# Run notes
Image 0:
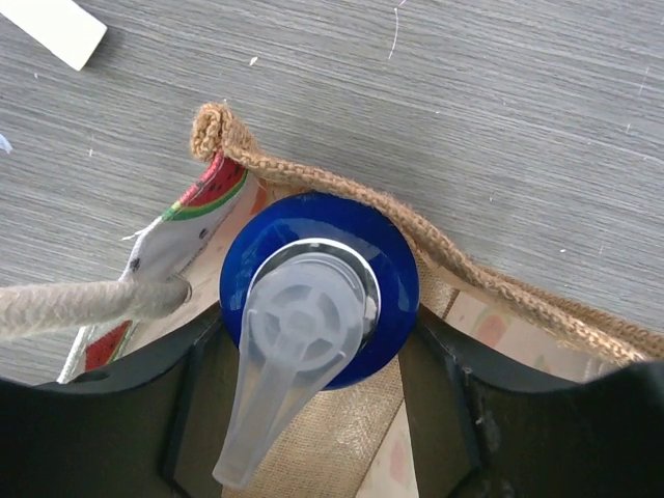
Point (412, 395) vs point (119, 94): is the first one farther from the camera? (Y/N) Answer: N.
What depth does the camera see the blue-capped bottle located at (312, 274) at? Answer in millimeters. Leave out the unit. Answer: 99
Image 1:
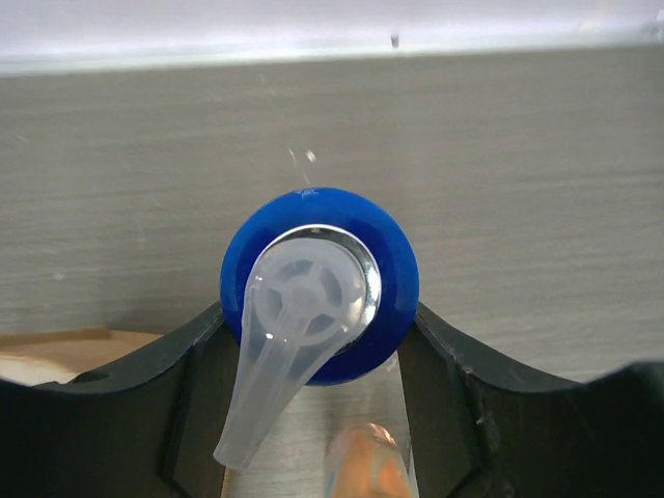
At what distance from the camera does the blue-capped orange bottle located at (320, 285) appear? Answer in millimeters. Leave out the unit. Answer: 99
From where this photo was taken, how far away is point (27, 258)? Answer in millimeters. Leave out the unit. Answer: 377
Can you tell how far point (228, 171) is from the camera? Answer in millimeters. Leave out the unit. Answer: 393
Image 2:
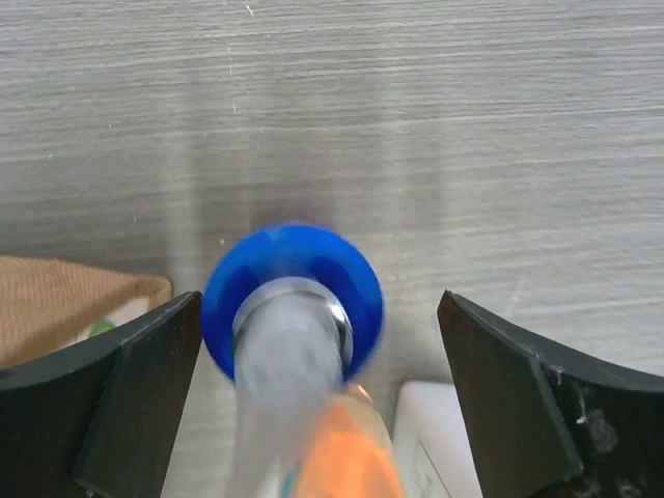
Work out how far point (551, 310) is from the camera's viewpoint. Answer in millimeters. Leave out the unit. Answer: 270
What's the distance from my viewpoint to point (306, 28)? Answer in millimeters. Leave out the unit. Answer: 243
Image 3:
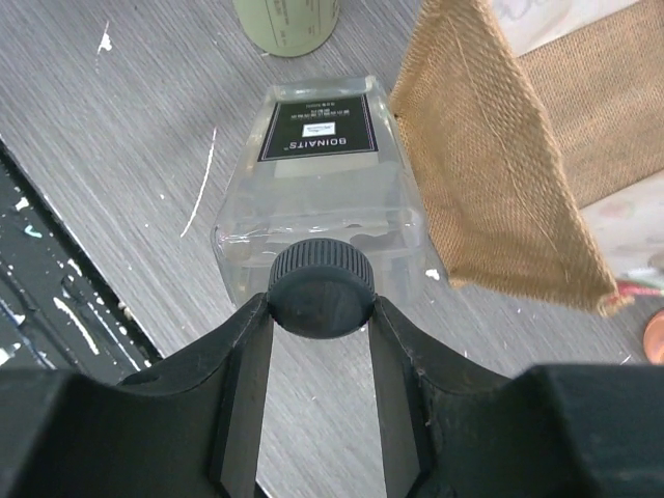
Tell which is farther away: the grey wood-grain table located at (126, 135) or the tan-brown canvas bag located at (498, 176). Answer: grey wood-grain table
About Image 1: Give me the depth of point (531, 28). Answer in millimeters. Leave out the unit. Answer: 425
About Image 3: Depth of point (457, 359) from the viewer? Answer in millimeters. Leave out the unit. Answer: 85
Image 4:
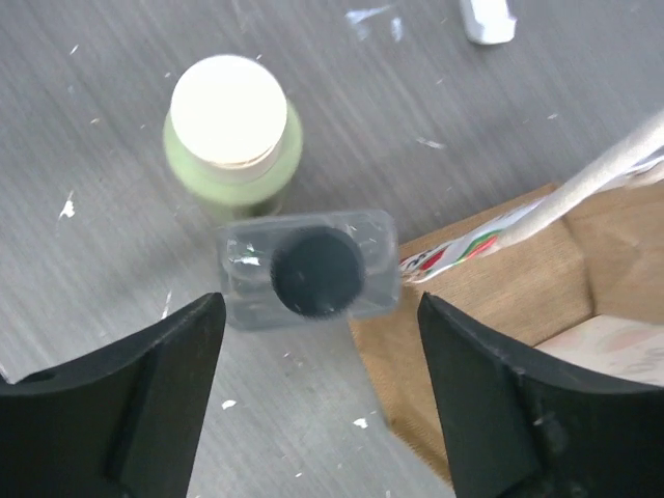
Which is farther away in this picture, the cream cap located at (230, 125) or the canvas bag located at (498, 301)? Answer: canvas bag
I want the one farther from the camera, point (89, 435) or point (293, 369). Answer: point (293, 369)
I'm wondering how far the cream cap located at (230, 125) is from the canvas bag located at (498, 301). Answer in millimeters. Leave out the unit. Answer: 281
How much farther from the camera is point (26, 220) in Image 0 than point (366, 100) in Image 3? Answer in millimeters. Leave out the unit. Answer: 40
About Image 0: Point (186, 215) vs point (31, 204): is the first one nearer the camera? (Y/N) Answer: Y.
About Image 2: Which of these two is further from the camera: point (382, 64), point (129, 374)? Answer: point (382, 64)
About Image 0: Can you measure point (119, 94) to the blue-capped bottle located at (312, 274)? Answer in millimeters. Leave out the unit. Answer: 211
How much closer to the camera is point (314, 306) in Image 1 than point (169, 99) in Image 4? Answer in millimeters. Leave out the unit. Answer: 217
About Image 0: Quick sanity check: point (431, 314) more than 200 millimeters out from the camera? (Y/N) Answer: N.
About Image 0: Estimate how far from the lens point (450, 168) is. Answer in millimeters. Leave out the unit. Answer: 241
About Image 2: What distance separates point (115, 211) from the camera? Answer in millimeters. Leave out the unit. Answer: 243
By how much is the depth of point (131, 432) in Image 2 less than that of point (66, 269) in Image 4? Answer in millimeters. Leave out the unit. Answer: 201
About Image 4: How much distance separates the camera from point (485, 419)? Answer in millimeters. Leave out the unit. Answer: 87
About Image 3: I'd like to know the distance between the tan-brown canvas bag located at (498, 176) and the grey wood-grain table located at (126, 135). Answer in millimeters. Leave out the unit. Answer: 246
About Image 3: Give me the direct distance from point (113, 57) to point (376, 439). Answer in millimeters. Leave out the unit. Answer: 328
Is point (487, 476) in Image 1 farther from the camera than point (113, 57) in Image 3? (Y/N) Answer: N.
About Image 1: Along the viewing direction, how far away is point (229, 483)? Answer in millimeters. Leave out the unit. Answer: 345
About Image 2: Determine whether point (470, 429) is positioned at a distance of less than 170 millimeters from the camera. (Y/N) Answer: Y.
